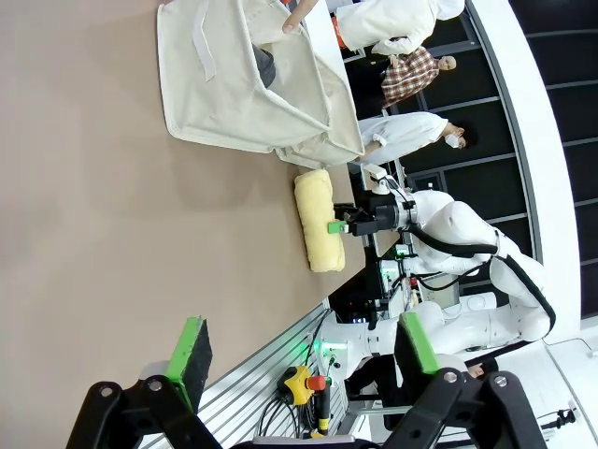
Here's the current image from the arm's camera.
Query: How far is it from the point at (564, 87) over to the point at (133, 43)? Answer in centimeters. Number only.
Result: 454
Query: From this vantage point, how far off is the point at (222, 106)? Answer in centimeters. Number only.
Result: 37
Query: Pick the farther one: the point at (436, 183) or the point at (80, 32).
Result: point at (436, 183)
Query: Is the point at (131, 161) or the point at (561, 256) the nearer one?
Result: point at (131, 161)
